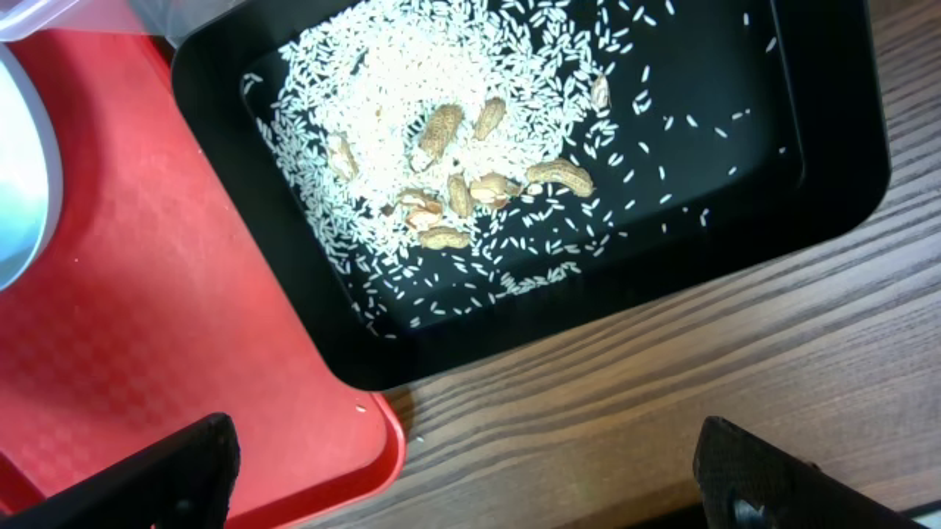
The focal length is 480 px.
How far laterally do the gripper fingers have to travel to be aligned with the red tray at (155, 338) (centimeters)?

Left by 19.4 cm.

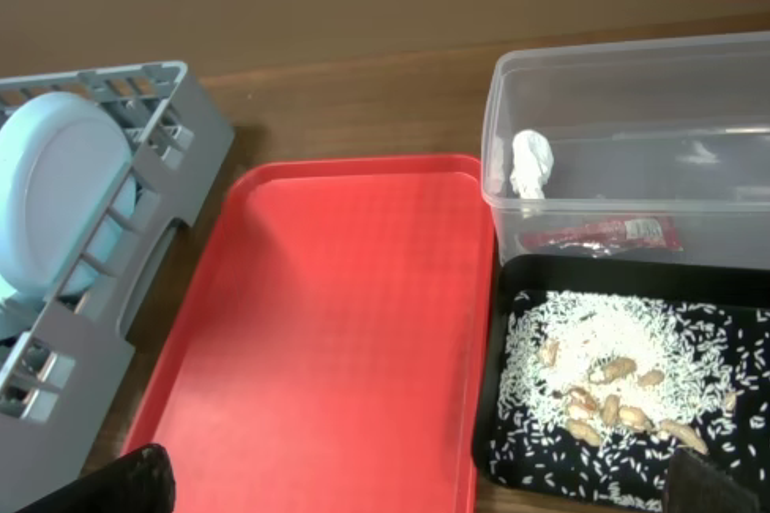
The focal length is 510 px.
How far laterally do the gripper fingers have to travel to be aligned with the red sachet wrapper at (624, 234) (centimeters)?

Right by 15.1 cm.

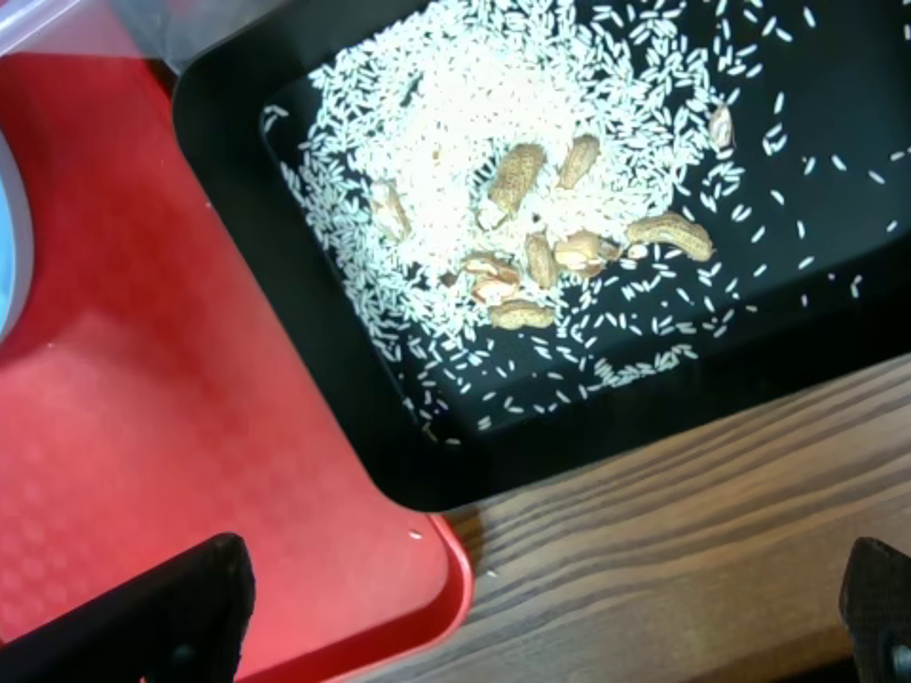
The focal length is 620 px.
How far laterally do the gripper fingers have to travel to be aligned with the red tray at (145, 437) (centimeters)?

Left by 19.4 cm.

